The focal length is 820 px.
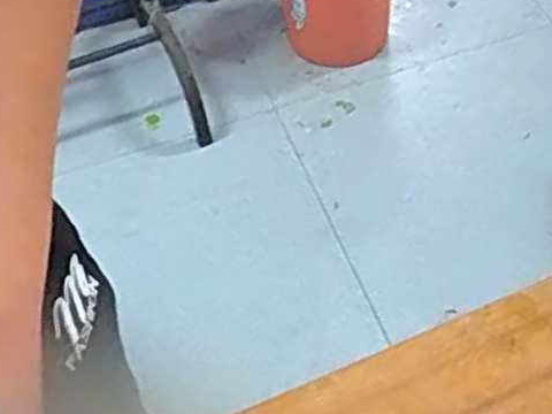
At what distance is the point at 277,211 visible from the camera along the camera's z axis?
4.313 feet

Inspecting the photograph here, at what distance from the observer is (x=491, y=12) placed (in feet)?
5.069

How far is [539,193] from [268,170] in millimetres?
454

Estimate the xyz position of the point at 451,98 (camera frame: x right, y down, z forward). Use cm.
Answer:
(31.9, -19.8, 145.2)

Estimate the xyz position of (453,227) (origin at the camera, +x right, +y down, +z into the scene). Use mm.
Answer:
(289, 33, 1307)

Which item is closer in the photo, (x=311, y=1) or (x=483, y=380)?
(x=483, y=380)

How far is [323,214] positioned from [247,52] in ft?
1.334

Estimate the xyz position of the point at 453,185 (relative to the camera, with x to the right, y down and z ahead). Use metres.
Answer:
(0.299, -0.036, 1.350)

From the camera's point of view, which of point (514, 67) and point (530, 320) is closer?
point (530, 320)

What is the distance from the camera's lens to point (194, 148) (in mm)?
1420

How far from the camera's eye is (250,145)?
4.621 ft

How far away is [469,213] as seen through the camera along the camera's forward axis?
1325 mm

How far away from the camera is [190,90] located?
1.366 m

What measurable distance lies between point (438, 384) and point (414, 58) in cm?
122.1

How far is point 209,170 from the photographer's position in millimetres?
1387

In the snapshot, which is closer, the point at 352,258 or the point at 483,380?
the point at 483,380

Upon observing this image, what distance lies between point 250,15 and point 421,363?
50.65 inches

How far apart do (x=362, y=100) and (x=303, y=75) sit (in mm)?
130

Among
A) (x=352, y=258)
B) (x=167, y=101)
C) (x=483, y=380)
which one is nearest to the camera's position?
(x=483, y=380)

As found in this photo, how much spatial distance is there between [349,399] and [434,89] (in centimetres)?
118.7

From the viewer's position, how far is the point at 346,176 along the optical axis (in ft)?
4.426

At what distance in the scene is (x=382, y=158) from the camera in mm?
1371

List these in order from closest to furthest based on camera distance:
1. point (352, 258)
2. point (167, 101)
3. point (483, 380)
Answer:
point (483, 380)
point (352, 258)
point (167, 101)
